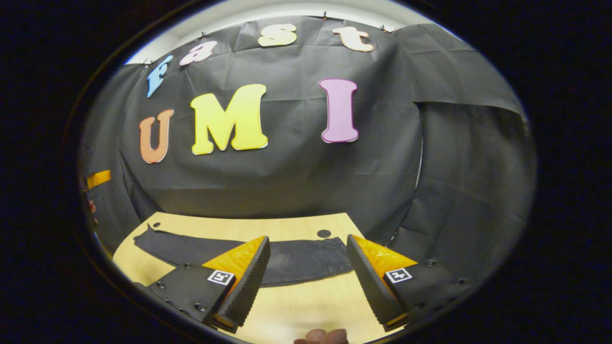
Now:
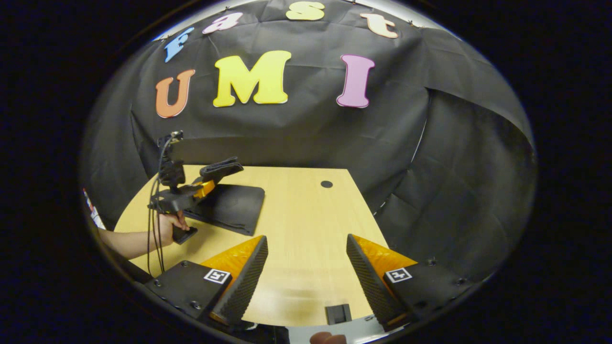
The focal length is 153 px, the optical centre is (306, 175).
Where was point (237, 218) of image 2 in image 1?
hidden
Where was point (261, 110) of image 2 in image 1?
[242, 158]
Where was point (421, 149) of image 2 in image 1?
[424, 173]
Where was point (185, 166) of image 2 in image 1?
[174, 215]
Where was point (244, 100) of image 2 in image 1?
[222, 147]
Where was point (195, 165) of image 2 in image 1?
[183, 215]
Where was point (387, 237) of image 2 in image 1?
hidden
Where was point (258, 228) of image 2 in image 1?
hidden
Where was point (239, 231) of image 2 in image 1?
hidden
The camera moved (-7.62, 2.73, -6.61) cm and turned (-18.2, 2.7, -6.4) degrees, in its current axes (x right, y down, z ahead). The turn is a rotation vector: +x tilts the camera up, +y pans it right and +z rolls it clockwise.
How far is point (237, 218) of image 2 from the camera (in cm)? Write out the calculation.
Match in image 1: hidden, so can't triangulate
Depth by eye ≈ 41.3 cm
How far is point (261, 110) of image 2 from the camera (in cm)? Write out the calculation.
Match in image 1: (242, 158)
Lens distortion: too large to triangulate
Depth by eye ≈ 59.8 cm
